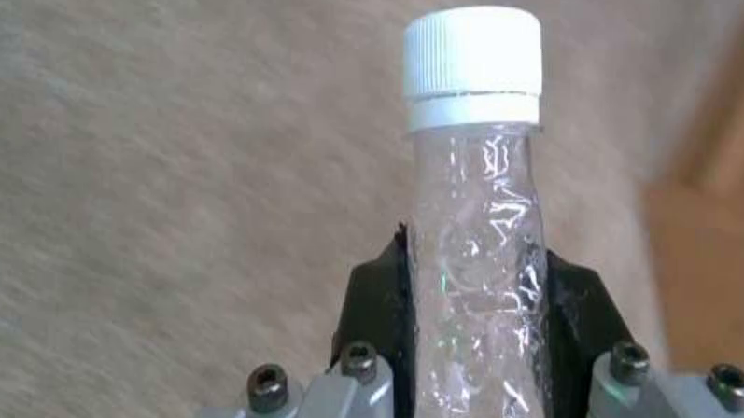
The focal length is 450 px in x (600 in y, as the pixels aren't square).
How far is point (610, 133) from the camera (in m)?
0.344
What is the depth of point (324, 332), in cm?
22.9
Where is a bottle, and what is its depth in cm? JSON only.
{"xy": [470, 58], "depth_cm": 9.9}
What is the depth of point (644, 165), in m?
0.381
